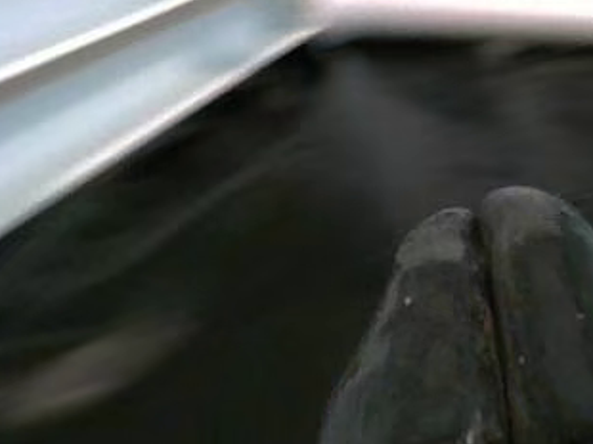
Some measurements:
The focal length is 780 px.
pixel 523,341 z distance from camera: 6.5 centimeters
dist pixel 483,217 to pixel 574,240: 1.3 centimeters
real distance pixel 523,341 to pixel 507,335: 0.2 centimeters
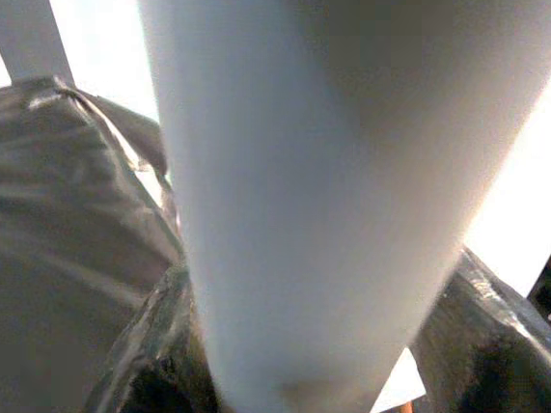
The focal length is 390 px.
pixel 438,162 z distance from camera: 4.7 centimeters
dist pixel 438,162 to pixel 216,63: 2.8 centimeters
real distance pixel 289,80 to pixel 209,399: 5.5 centimeters
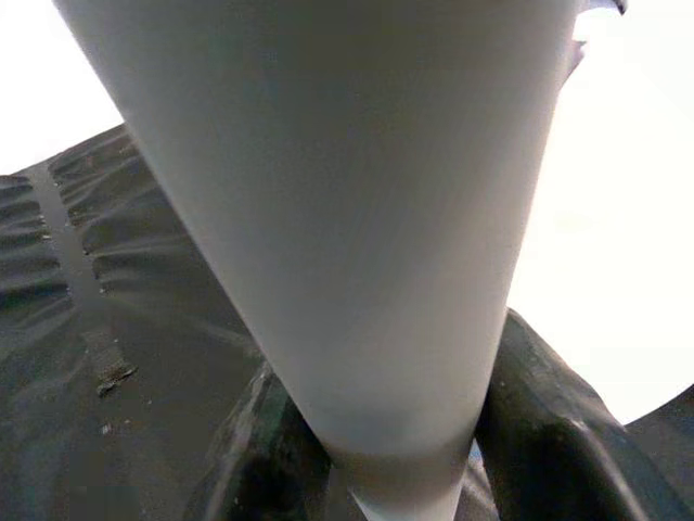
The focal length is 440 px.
pixel 342,450 z distance from camera: 6.6 centimeters
dist pixel 21,296 to pixel 48,284: 1.7 centimeters
real distance pixel 29,354 to pixel 378,455: 28.9 centimeters
